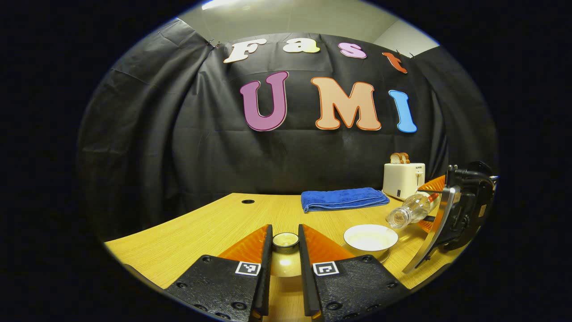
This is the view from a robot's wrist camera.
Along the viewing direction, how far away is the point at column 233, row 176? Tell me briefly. Approximately 675 mm.
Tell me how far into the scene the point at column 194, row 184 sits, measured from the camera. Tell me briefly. 543 mm, roughly.
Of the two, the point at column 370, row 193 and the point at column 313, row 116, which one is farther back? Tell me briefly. The more distant is the point at column 313, row 116.
